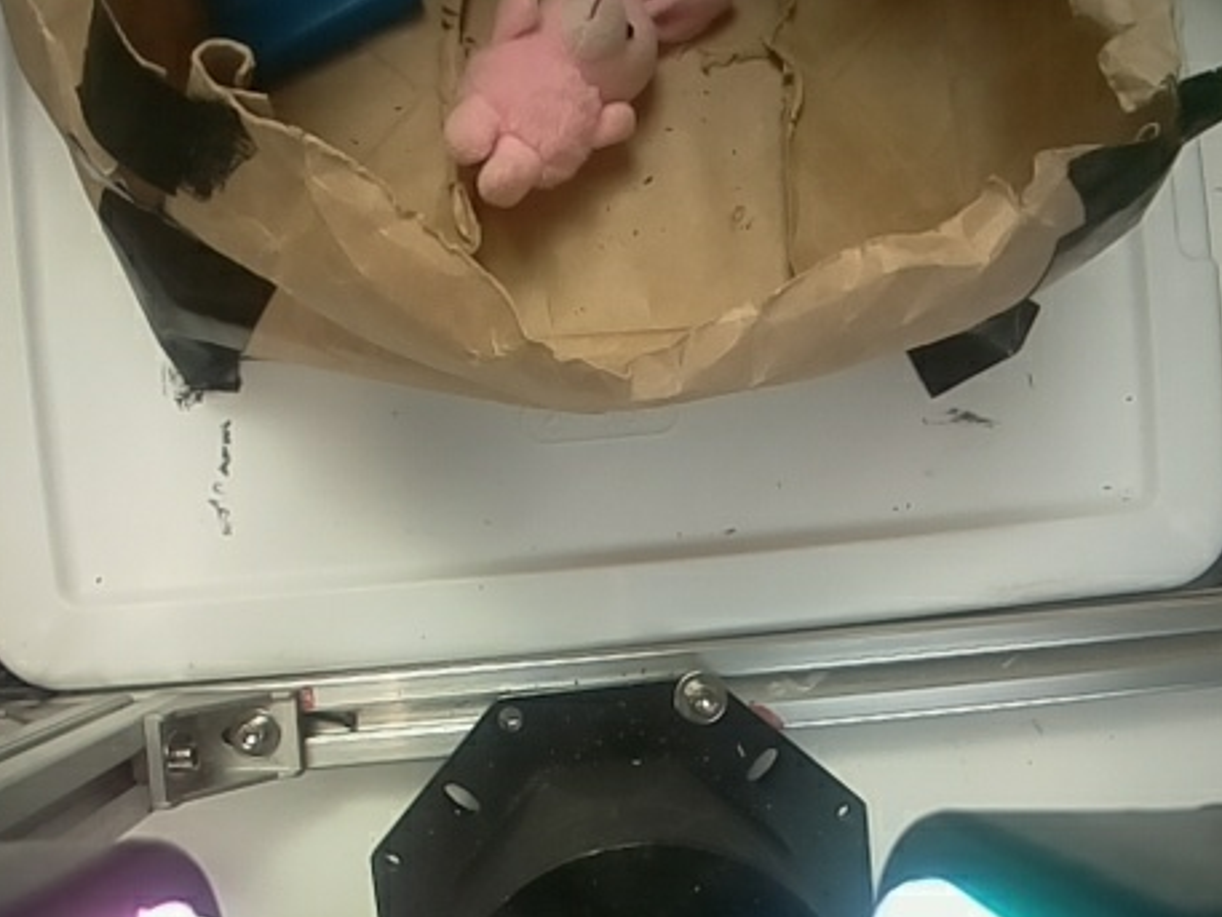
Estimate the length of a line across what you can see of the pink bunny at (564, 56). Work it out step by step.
Real size ~ 4.8 cm
Edge pixels: (497, 5), (631, 107)
Size in pixels = sqrt((631 - 497)**2 + (107 - 5)**2) = 168 px
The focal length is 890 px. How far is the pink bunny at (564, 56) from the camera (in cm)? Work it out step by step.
Distance = focal length * real size / size in pixels = 890 * 4.8 / 168 = 25.4 cm
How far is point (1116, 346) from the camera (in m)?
0.274
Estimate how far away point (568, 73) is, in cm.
24.9
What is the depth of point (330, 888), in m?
0.309
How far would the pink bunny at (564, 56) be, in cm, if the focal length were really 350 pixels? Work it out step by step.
Distance = focal length * real size / size in pixels = 350 * 4.8 / 168 = 10.0 cm
